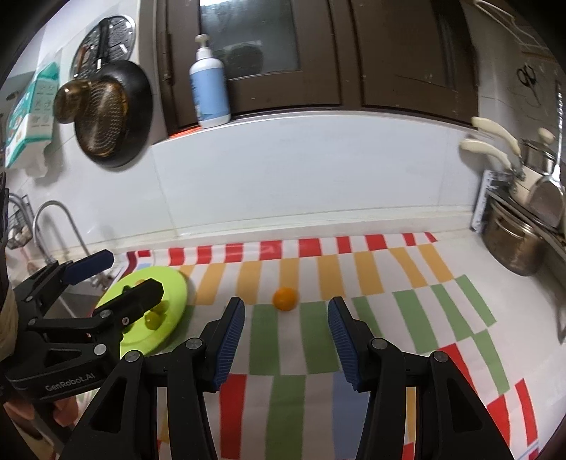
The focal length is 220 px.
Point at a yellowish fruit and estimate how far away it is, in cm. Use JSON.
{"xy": [286, 297], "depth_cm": 29.5}
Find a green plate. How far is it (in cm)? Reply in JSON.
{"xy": [142, 339], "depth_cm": 25.7}
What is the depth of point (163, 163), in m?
0.343
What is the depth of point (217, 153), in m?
0.343
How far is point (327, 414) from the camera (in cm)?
17.3
